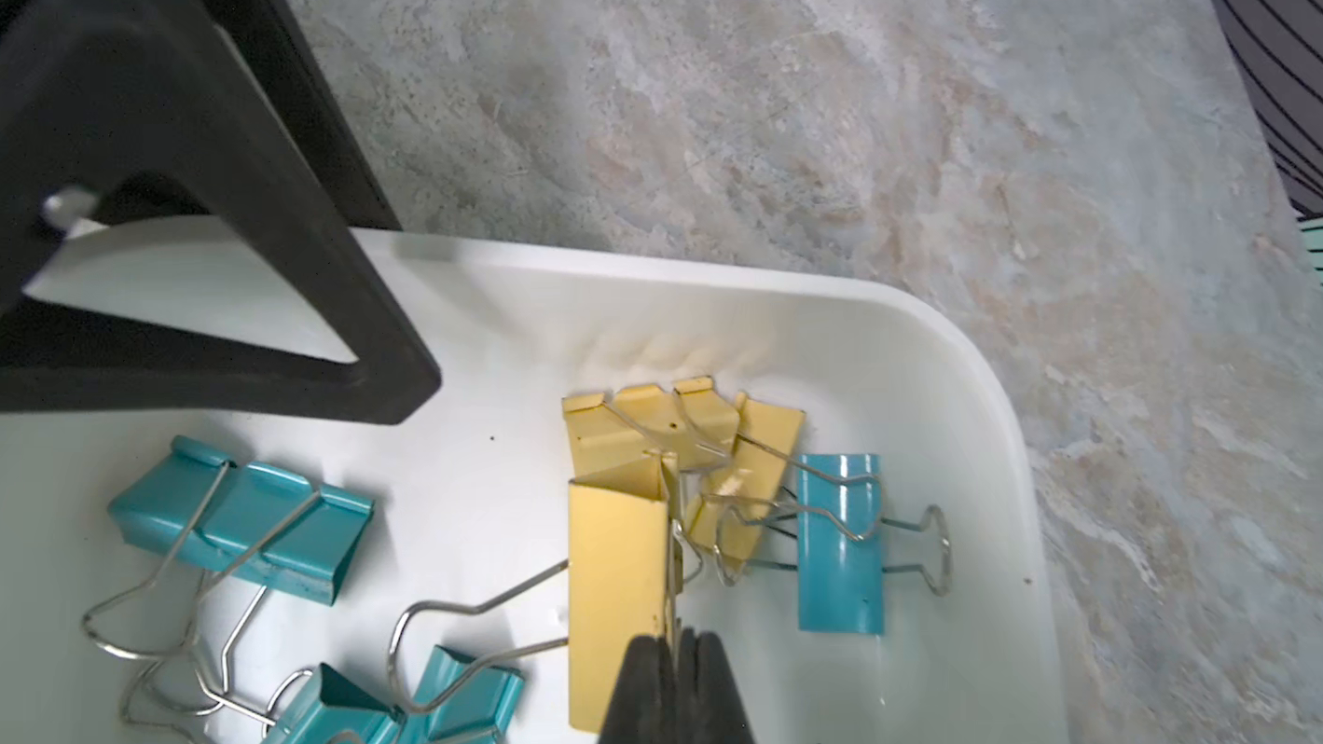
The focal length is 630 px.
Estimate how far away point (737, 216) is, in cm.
23.9
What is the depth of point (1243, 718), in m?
0.252
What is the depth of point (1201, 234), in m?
0.323
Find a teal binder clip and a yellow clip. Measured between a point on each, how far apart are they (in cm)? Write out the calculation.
Teal binder clip: pixel (305, 560), depth ≈ 15.6 cm
Yellow clip: pixel (622, 599), depth ≈ 12.9 cm
Offset in the image plane ≈ 8.1 cm
Depth offset = 15.6 - 12.9 = 2.7 cm
Total distance = sqrt(offset in the image plane^2 + depth offset^2) = sqrt(8.1^2 + 2.7^2) = 8.5 cm
